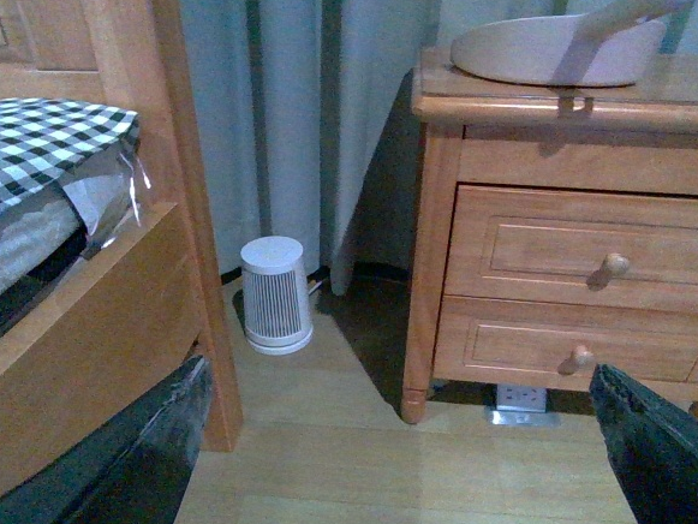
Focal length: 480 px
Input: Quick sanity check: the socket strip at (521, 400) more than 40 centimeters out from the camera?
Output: Yes.
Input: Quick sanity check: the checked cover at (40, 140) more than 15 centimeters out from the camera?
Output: Yes.
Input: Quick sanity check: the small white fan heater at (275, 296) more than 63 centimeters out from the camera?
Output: Yes.
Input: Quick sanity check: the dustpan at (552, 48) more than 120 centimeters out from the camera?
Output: No.
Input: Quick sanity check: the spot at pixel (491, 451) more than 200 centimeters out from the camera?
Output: No.
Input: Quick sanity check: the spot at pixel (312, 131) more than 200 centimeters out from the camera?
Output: No.
